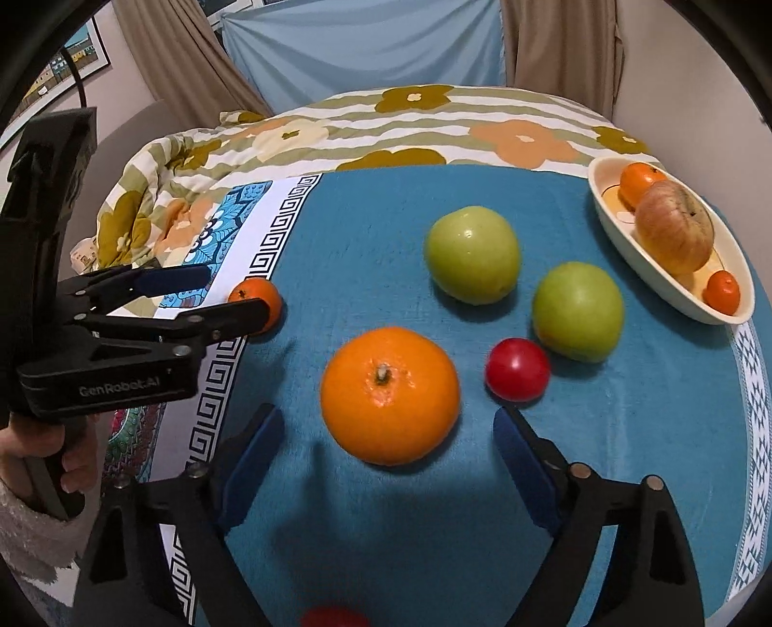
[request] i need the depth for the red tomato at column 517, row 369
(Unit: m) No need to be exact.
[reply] It's about 0.13 meters away.
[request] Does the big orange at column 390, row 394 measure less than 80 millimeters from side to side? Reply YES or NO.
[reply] YES
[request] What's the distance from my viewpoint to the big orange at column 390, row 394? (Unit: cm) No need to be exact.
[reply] Approximately 11 centimeters.
